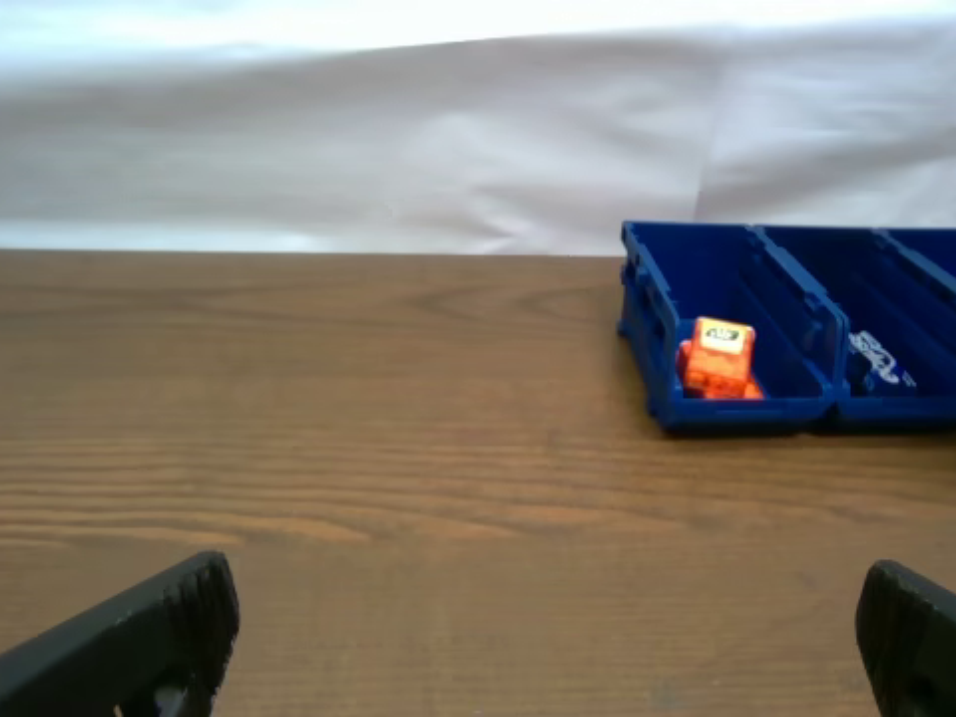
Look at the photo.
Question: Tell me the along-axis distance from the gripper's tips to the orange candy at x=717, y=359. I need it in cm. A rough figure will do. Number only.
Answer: 28

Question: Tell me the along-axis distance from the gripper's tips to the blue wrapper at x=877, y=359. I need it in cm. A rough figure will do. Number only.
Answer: 32

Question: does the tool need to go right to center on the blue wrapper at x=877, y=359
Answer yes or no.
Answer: yes

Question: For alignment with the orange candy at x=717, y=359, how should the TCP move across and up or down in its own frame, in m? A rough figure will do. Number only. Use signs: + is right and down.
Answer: [+0.09, +0.10]

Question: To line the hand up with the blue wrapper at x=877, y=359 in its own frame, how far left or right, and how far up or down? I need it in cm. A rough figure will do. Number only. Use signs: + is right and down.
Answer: [+20, +11]

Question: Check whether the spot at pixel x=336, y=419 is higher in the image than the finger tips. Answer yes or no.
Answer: yes

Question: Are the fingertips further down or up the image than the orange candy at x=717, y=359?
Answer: down

